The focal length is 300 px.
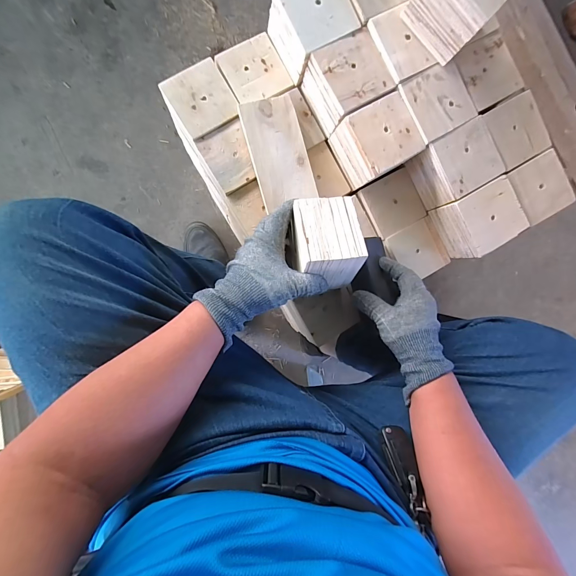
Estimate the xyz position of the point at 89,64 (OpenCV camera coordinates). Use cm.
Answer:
(-48.2, -54.3, 73.8)

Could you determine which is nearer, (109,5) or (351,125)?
(351,125)

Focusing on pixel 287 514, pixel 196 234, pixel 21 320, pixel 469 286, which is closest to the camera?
pixel 287 514

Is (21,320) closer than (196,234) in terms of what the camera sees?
Yes

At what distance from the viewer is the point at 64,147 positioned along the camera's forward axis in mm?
736

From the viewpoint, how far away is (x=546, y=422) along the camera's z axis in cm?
39.1

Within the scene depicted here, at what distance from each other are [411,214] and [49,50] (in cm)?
92.2

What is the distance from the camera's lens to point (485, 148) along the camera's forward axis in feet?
1.468

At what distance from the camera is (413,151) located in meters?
0.435

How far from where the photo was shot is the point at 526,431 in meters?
0.387

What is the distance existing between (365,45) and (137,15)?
666mm

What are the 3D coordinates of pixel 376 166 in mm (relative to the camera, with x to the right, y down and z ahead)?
(124, -170, 426)

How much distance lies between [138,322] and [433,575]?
34.7cm

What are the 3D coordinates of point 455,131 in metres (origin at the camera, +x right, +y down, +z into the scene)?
(0.242, -0.225, 0.439)

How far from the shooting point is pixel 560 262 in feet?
2.906

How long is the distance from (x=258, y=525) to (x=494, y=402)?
35.2 cm

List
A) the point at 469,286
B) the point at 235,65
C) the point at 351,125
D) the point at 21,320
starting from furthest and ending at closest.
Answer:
the point at 469,286 → the point at 235,65 → the point at 351,125 → the point at 21,320

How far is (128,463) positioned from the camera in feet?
0.897

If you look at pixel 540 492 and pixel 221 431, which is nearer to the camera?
pixel 221 431

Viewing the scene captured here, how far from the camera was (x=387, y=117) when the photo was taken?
42.9cm

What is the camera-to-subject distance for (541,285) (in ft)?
2.914

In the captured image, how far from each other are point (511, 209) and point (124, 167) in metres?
0.811

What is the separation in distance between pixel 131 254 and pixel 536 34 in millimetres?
1111
